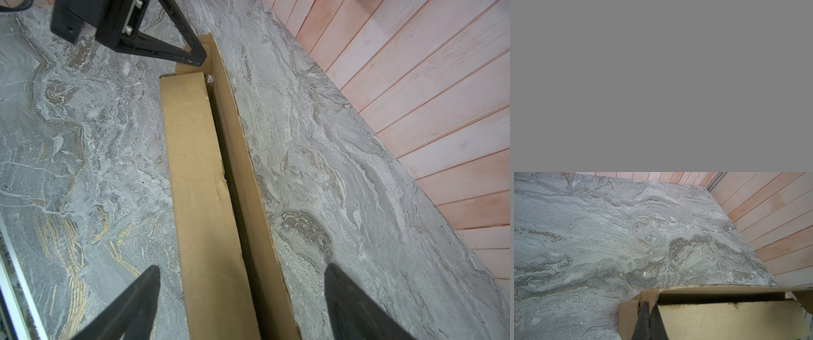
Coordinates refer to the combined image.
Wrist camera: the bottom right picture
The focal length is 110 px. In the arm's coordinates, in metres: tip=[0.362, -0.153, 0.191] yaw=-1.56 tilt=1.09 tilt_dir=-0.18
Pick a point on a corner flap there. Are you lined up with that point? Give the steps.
Corner flap there: at (650, 306)
Spot straight below the gripper: (619, 317)
Error right in the picture ~ -0.002 m
Error up in the picture ~ 0.000 m
Picture right, in the arm's axes = (cos(yaw), sin(yaw)) = (cos(-1.56), sin(-1.56)) = (0.011, -1.000)
Picture up, in the arm's axes = (-sin(yaw), cos(yaw)) = (1.000, 0.011)
Move = error right * picture right + error up * picture up = -0.002 * (0.011, -1.000) + 0.000 * (1.000, 0.011) = (0.000, 0.002) m
New position = tip + move = (0.362, -0.153) + (0.000, 0.002) = (0.362, -0.151) m
Distance to move = sqrt(0.000**2 + 0.002**2) = 0.002 m
Lined up (within 0.02 m)? 0.002 < 0.02, so yes
